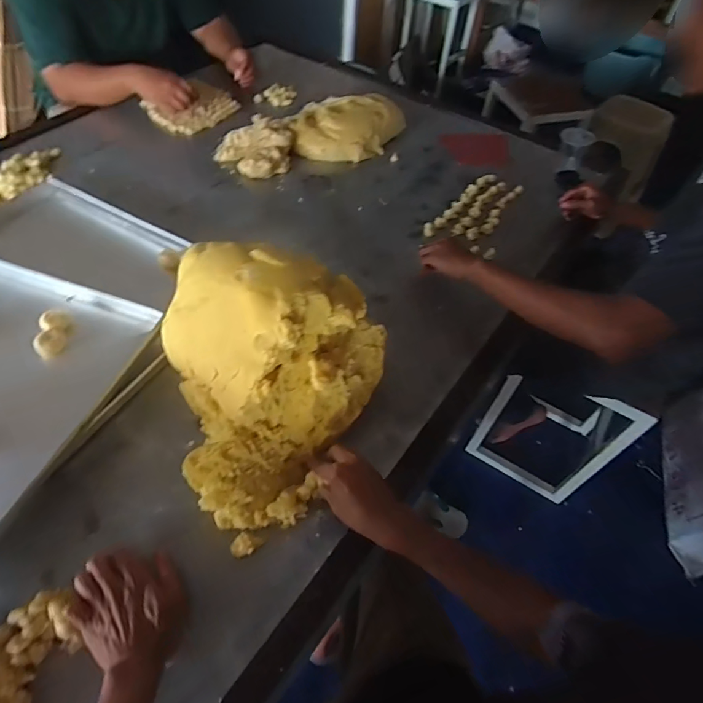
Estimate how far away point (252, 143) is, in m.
1.03
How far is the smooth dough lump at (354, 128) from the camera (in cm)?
111.8
